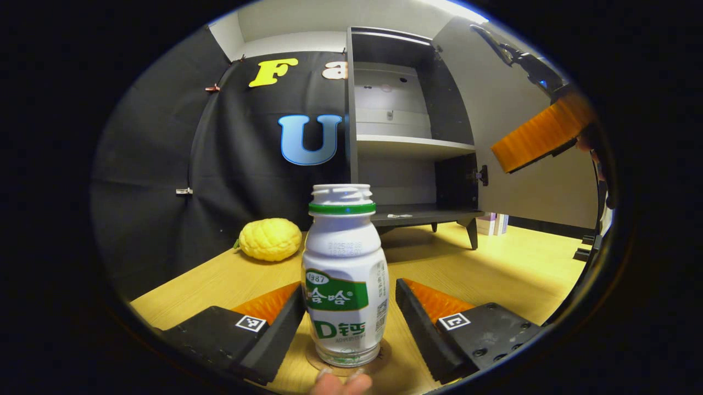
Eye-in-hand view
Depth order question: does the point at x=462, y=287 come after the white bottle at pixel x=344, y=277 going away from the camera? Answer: Yes
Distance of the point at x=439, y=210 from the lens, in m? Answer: I'd say 0.474 metres.
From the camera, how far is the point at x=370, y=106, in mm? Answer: 644 millimetres from the camera.
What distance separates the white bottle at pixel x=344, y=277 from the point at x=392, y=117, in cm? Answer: Just about 74.3 centimetres.
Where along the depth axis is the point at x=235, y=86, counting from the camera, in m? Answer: Roughly 0.665 metres.
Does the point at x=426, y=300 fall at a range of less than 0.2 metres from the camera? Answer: Yes
